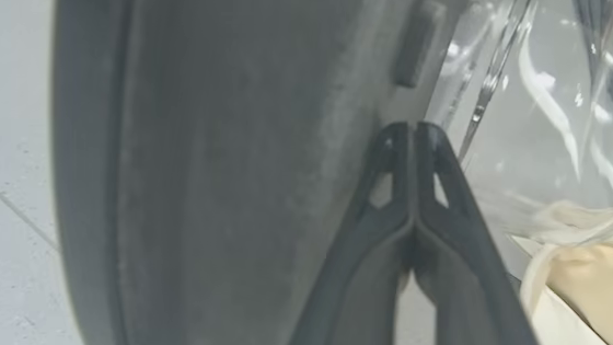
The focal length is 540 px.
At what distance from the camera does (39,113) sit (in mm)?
853

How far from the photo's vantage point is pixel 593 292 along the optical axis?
53.6 cm

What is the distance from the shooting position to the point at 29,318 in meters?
0.638

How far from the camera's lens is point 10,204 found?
0.736 metres

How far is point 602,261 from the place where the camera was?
51.1cm

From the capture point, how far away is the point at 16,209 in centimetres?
72.9
